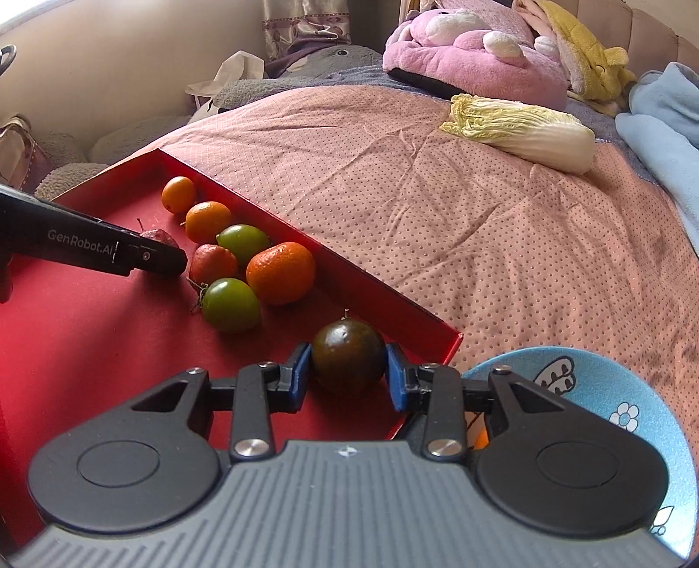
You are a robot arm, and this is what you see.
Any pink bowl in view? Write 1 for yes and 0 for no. 0
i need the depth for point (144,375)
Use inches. 6.0 in
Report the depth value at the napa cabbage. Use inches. 13.0 in
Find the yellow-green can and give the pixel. I don't see the yellow-green can anywhere in the frame.
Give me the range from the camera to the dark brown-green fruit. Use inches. 4.9 in
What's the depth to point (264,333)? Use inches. 7.1 in
